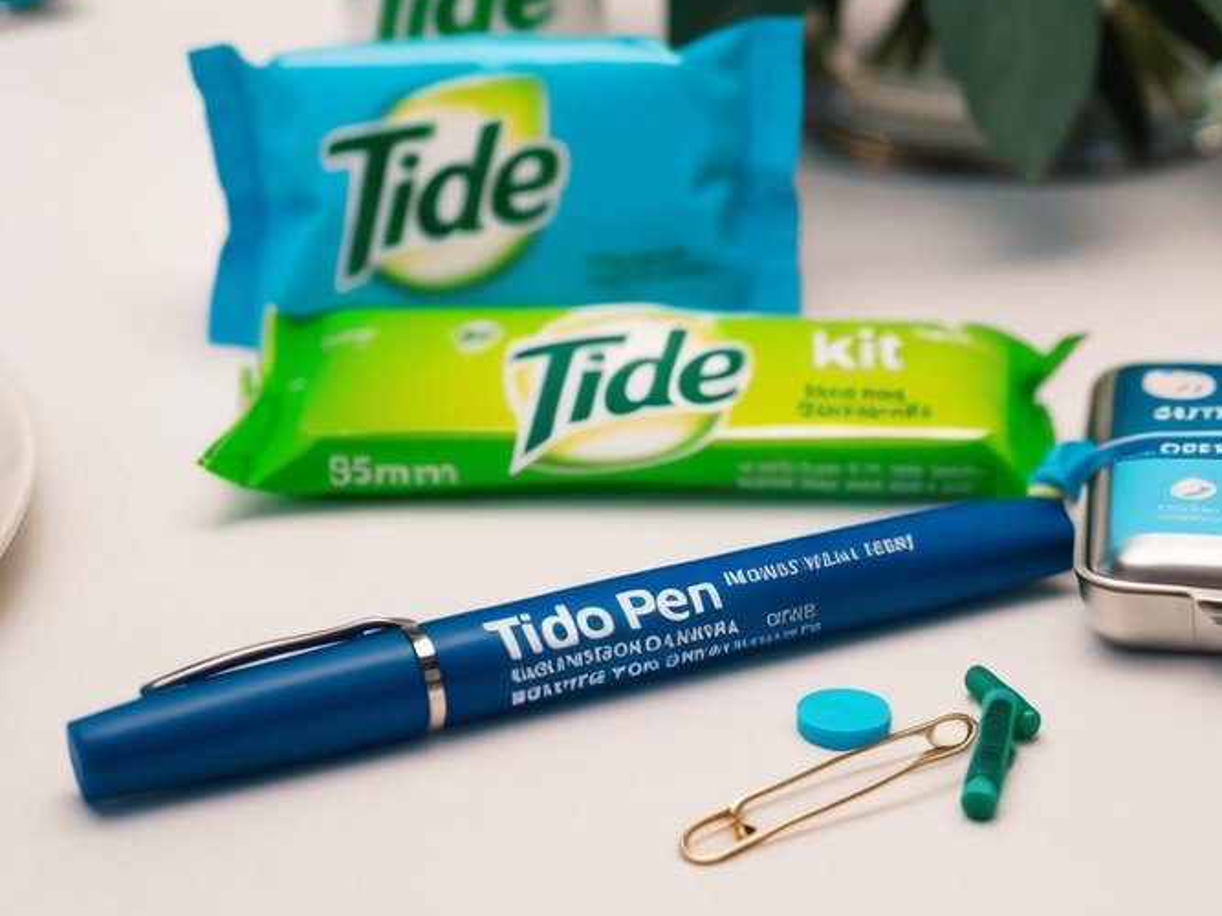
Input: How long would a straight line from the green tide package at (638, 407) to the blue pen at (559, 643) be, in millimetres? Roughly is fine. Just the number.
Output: 59
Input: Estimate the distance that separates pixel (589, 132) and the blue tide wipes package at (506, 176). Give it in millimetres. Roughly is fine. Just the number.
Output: 15
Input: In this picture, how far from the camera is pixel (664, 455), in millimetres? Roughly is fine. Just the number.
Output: 579
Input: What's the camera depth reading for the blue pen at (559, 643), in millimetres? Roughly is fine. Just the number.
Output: 534
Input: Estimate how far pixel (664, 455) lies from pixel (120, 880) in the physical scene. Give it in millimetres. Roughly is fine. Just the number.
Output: 113
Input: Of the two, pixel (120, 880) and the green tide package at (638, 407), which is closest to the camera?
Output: pixel (120, 880)
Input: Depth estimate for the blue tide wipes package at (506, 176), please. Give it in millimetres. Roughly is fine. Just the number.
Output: 622
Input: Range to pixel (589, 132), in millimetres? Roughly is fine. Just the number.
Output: 624
